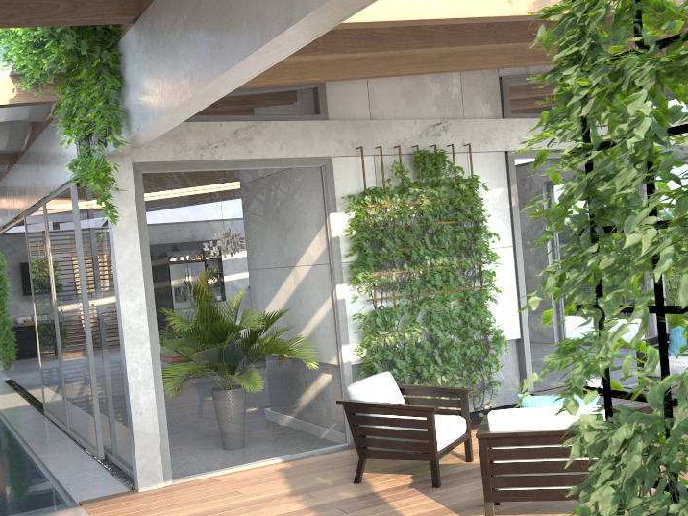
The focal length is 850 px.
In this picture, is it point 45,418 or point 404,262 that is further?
point 45,418

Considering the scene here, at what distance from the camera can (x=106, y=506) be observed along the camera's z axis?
21.2 ft

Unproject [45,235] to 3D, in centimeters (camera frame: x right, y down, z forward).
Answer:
(-349, -26, 998)

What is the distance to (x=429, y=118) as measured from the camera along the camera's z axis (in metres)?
8.27

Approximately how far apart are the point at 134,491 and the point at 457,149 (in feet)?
14.3

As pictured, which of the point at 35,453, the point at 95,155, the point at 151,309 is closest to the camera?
the point at 95,155

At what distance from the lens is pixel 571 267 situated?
2.29 meters

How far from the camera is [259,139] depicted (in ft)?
24.3

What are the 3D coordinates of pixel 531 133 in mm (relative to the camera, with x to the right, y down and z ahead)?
(1929, -1281, 8803)

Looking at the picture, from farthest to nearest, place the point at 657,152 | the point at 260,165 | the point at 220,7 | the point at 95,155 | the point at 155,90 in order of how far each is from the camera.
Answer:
the point at 260,165
the point at 95,155
the point at 155,90
the point at 220,7
the point at 657,152

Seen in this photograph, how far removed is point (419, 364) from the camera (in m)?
7.77

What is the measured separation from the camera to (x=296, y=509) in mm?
5936

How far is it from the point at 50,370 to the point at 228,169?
15.7 ft

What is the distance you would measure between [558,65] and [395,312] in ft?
18.8

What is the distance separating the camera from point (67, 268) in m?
8.86

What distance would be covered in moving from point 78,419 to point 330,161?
4036 mm

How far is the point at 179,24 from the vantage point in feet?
15.9

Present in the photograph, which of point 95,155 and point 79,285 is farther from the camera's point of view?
point 79,285

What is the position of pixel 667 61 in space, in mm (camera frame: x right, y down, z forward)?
(750, -457, 1995)

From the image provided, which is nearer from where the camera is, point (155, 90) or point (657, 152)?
point (657, 152)

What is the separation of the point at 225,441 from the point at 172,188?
2181mm

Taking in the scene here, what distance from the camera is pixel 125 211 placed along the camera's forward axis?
6.86m

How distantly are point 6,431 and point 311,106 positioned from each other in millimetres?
6140
